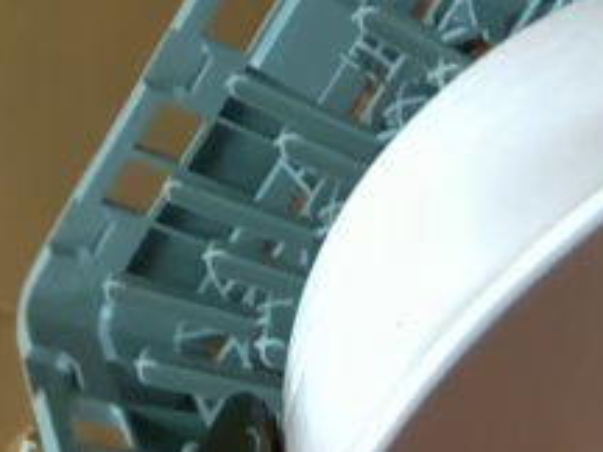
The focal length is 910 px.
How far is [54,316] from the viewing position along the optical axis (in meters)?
0.45

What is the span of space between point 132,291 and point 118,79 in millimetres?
132

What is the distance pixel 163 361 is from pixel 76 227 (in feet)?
0.27

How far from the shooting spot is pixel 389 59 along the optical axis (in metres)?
0.41

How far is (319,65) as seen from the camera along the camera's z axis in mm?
419

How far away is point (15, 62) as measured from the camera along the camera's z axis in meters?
0.48

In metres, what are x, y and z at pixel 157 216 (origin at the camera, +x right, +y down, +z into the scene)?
(-0.070, -0.006, 0.446)

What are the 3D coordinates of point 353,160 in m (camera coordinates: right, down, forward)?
(0.022, -0.029, 0.396)

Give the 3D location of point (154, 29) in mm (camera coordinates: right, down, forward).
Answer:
(-83, -111, 502)

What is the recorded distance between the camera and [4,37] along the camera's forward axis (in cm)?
47.0

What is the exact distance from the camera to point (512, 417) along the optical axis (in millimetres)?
132

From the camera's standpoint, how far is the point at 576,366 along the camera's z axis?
13.3 cm

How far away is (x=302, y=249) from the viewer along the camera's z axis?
1.367 ft

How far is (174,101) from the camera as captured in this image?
1.374ft
